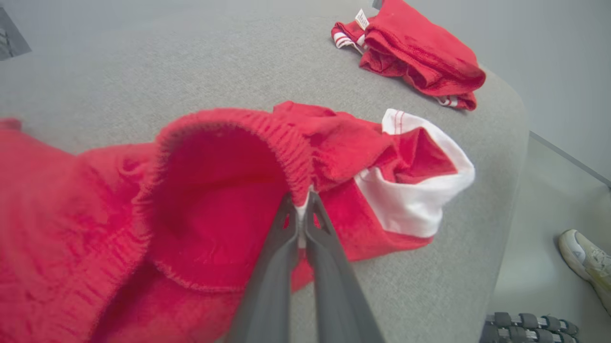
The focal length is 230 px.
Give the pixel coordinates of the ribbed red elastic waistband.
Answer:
[286,147]

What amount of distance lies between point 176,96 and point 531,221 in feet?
3.200

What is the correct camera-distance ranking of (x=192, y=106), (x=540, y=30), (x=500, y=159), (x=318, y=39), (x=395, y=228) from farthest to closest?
(x=540, y=30)
(x=318, y=39)
(x=500, y=159)
(x=192, y=106)
(x=395, y=228)

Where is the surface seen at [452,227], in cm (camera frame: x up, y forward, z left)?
(-3.7, 18.5, -11.8)

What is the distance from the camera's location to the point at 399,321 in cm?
13.9

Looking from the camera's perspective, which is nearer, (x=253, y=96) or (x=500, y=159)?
(x=253, y=96)

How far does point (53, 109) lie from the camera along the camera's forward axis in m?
0.166

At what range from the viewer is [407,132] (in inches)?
6.98

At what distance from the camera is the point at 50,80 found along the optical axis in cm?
18.5

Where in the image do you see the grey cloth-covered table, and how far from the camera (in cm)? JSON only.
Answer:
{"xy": [143, 57], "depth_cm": 21.8}

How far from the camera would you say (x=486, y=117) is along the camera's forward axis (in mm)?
284

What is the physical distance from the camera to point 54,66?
197mm

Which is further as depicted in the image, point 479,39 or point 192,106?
point 479,39

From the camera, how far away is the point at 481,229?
19.5 centimetres

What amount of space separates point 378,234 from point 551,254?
2.873ft

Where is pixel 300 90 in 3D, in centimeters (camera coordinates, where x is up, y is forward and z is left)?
(8.8, 22.3, 0.4)

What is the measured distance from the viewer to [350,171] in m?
0.122

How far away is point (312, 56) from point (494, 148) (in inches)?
9.03

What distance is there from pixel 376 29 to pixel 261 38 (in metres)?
0.132
